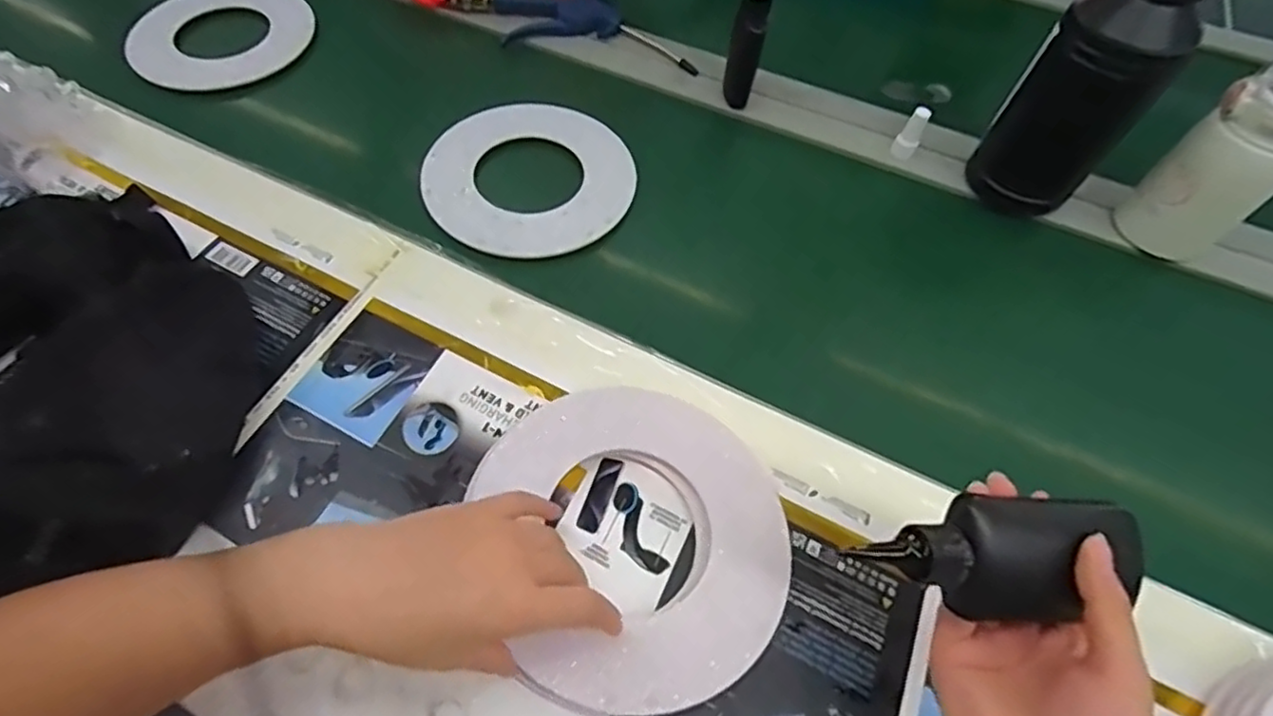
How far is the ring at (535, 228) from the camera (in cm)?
61.3
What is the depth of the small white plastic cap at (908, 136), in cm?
63.6
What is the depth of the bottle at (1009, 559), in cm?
30.4
